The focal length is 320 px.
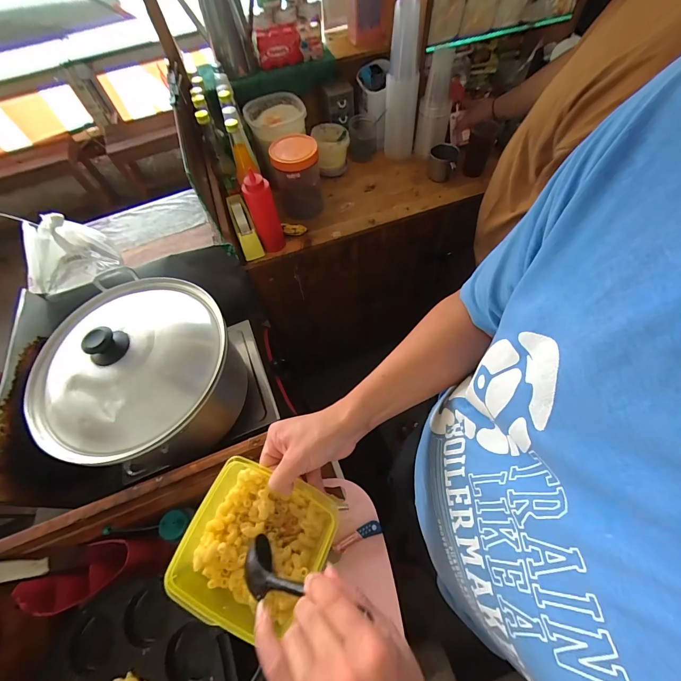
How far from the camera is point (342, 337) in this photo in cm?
125.4

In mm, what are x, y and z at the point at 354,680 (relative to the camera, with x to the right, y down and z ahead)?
(8, 203, 193)

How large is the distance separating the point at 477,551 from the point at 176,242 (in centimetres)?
114.2

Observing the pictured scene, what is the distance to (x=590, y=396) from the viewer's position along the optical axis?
0.19m

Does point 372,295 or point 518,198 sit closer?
point 518,198

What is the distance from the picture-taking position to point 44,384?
519 mm

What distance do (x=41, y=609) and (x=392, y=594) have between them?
56.4cm

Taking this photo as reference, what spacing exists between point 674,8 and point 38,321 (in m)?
1.03

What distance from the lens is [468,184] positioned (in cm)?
98.7

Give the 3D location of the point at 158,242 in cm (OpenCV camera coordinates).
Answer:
(-60.2, -32.6, 107.6)

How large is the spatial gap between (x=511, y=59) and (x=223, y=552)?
1483 millimetres

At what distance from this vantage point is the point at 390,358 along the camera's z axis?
0.39 m

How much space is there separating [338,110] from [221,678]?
1336 mm

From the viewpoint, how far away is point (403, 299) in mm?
1188

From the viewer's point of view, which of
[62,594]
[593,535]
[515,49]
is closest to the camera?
[593,535]

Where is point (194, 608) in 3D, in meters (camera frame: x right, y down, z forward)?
(-0.144, 0.265, 0.321)

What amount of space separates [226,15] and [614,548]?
1364 millimetres

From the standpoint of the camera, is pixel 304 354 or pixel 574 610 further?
pixel 304 354

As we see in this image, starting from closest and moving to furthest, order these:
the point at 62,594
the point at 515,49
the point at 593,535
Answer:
the point at 593,535 → the point at 62,594 → the point at 515,49

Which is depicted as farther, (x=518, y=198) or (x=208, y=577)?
(x=518, y=198)

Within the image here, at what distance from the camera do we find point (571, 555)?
0.676 ft

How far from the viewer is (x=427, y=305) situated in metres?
1.23

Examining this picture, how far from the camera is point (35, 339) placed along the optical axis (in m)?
0.60
